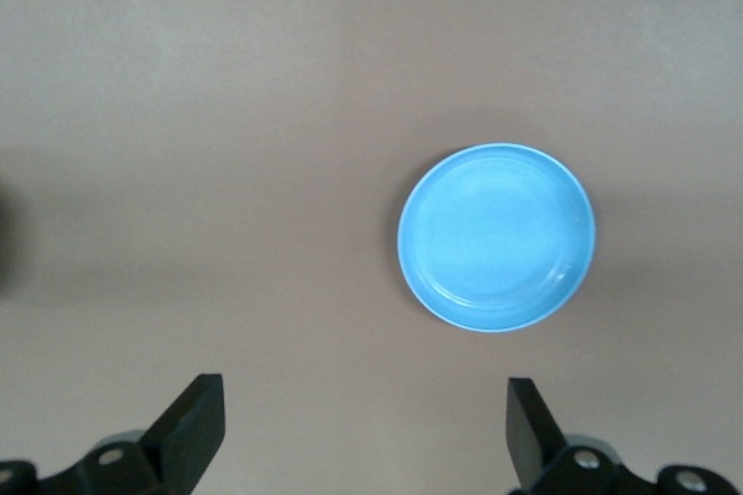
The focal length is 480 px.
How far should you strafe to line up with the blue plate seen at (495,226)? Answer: Right: 0.111m
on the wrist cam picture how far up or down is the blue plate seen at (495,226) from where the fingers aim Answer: Up: 0.005m
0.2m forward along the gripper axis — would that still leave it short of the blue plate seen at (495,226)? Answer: Yep
